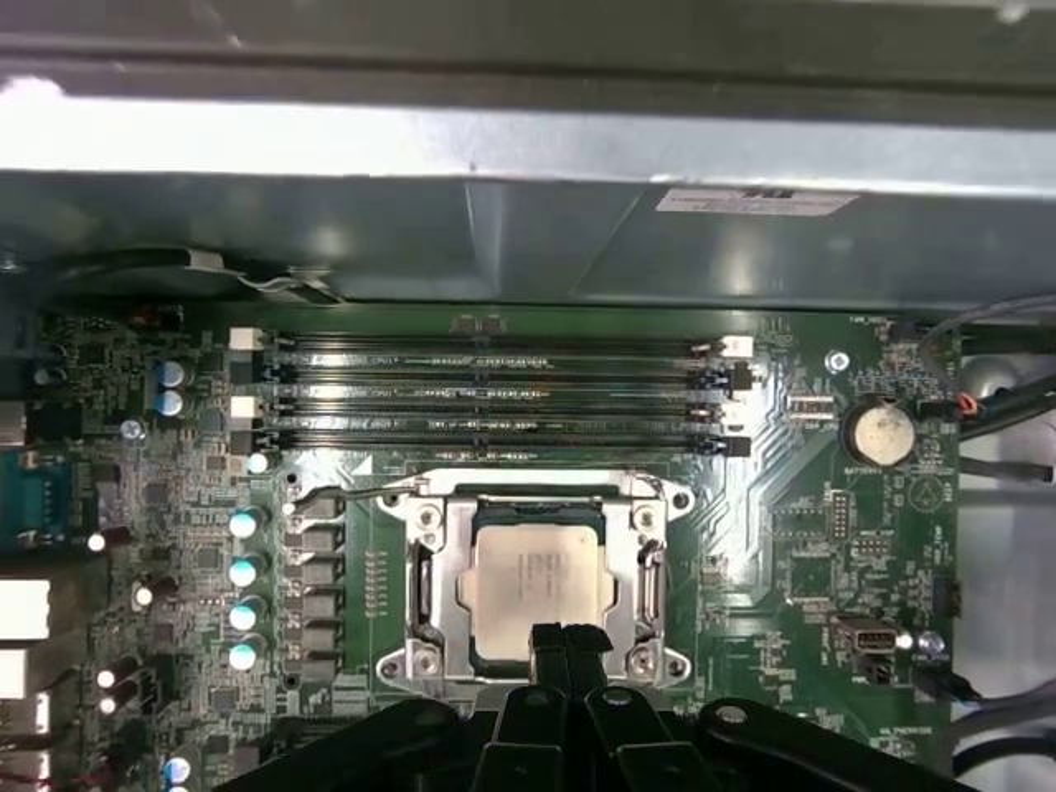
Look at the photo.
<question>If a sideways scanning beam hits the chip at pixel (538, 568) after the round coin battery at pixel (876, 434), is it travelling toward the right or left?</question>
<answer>left</answer>
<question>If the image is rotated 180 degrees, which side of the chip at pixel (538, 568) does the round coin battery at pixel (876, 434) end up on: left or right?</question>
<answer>left</answer>
